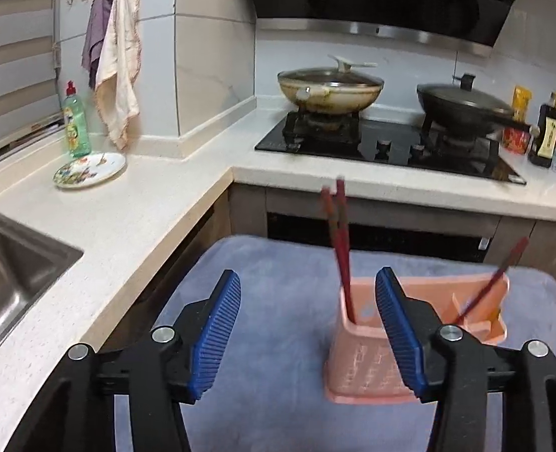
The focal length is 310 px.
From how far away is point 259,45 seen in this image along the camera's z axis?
1067mm

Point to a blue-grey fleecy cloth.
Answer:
[275, 318]

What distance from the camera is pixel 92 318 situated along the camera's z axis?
326mm

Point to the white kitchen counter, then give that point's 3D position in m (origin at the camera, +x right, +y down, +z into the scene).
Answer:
[114,229], at (-0.285, 0.012, 0.485)

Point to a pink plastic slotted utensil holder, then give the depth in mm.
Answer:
(367,362), 258 mm

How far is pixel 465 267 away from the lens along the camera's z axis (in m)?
0.49

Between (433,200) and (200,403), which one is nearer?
(200,403)

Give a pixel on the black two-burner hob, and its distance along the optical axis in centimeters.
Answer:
(384, 148), 75.2 centimeters

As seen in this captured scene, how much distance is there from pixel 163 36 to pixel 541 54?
4.511ft

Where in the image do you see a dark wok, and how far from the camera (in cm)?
[465, 102], 65.2 cm

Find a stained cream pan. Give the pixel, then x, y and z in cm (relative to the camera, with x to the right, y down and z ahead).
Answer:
(330, 88), at (13.3, -35.3, 73.0)

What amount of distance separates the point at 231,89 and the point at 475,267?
0.89 meters

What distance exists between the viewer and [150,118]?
27.69 inches

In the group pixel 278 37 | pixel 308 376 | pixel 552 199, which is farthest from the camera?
pixel 278 37

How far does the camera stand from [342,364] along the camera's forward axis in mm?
272

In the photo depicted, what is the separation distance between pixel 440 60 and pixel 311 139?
63.4 centimetres

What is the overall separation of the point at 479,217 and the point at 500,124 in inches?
9.58

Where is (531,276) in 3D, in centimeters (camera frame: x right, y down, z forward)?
(49.0, 11.6, 45.0)

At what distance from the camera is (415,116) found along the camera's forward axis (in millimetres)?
1045

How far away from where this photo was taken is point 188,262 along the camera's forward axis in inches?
22.11

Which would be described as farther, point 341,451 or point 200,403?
point 200,403

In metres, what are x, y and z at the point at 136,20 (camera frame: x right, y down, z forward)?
(-0.360, -0.480, 0.568)

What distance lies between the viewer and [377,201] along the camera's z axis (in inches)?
26.67
